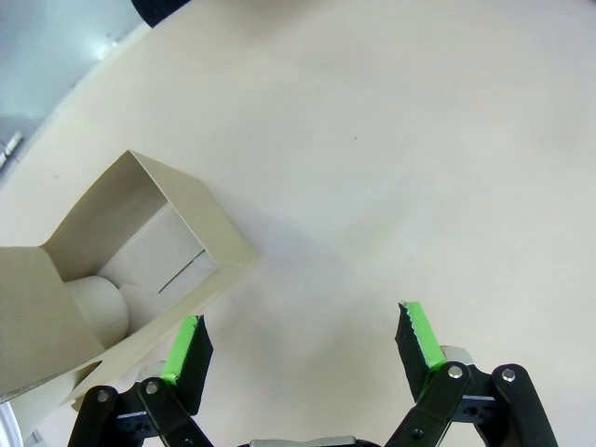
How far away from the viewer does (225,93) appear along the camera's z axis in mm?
257

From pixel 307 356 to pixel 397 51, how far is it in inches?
9.78

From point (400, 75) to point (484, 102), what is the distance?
0.235 feet

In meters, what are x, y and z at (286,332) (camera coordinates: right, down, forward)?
(-0.008, 0.077, 0.240)

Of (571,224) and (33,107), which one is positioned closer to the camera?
(571,224)

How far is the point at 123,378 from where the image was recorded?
25.7 centimetres

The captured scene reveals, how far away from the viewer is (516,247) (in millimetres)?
219

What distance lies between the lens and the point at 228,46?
0.851 ft

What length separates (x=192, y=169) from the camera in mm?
258

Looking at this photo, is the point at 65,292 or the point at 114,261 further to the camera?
the point at 114,261

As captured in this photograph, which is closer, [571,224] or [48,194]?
[571,224]

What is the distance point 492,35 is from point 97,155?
1.230 feet

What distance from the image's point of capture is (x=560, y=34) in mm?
218

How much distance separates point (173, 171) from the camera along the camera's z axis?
20.2 centimetres

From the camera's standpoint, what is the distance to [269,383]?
240 millimetres

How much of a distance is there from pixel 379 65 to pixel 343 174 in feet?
0.313

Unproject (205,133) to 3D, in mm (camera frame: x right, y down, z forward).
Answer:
(-74, -76, 258)

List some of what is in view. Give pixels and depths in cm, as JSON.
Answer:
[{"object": "carrier", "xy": [159, 242], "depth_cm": 25.6}]
